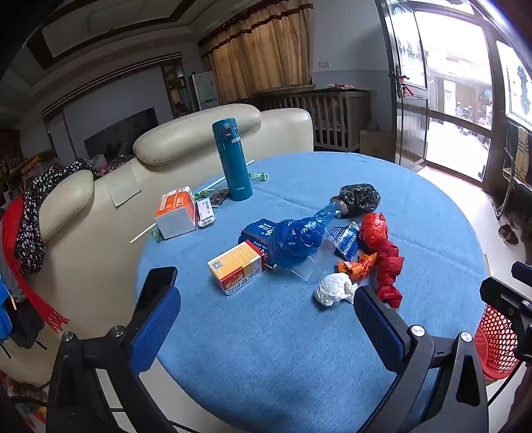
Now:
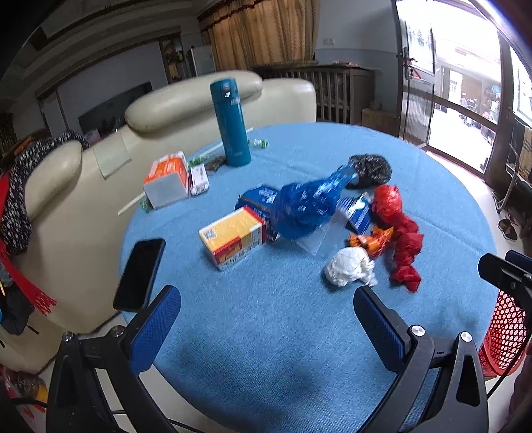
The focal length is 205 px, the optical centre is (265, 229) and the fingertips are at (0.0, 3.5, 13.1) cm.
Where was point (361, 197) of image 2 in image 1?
[349, 226]
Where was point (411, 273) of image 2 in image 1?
[393, 292]
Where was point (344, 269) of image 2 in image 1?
[330, 292]
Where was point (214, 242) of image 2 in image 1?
[221, 271]
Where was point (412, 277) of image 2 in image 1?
[394, 295]
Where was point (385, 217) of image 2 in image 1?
[370, 244]
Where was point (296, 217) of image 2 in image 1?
[288, 250]
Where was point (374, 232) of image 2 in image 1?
[360, 257]
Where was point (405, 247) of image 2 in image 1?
[385, 270]
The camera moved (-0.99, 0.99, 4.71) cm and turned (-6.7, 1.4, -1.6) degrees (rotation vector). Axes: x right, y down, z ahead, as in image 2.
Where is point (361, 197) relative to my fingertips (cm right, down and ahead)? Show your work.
In image 1: (349, 226)
Lens distortion: too large to triangulate
Depth by eye ≈ 30.0 cm
Right of the camera ≈ 15.4 cm
Down from the camera ≈ -5.1 cm
From the fingertips = (right, down, depth) - fingertips = (15.4, -5.1, 30.0) - (0.0, 3.5, 13.1) = (15.4, -8.6, 16.9) cm
Between the fingers? no
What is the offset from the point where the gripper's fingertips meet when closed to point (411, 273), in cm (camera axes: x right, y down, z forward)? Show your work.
In image 1: (393, 292)
Lens distortion: too large to triangulate
Depth by eye ≈ 19.5 cm
Right of the camera ≈ 17.5 cm
Down from the camera ≈ 5.3 cm
From the fingertips = (right, down, depth) - fingertips = (17.5, 5.3, 19.5) - (0.0, 3.5, 13.1) = (17.5, 1.8, 6.4) cm
Between the fingers? no
